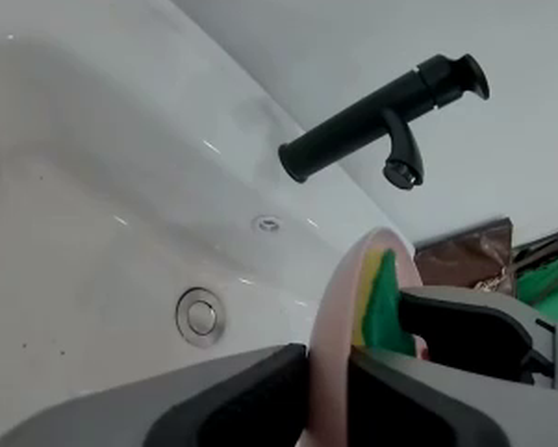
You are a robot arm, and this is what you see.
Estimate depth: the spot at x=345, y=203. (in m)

~0.364m

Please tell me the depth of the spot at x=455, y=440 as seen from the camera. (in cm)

~4.5cm

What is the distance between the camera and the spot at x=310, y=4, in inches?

~9.4in

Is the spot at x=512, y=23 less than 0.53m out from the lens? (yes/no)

Yes

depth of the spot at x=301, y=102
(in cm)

~33.0cm

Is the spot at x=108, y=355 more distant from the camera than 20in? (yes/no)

No

